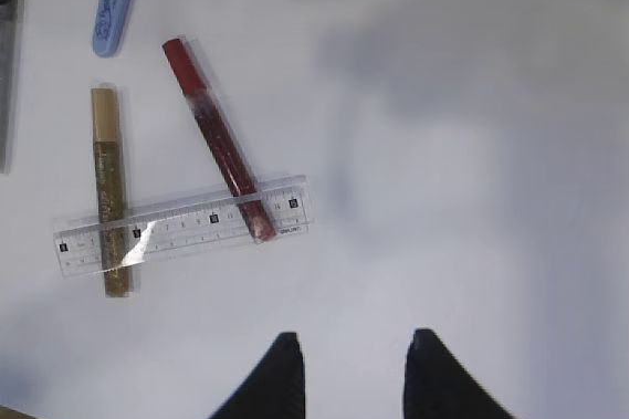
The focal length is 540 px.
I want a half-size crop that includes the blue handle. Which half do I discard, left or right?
Right.

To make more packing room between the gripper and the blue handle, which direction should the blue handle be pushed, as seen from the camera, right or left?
Left.

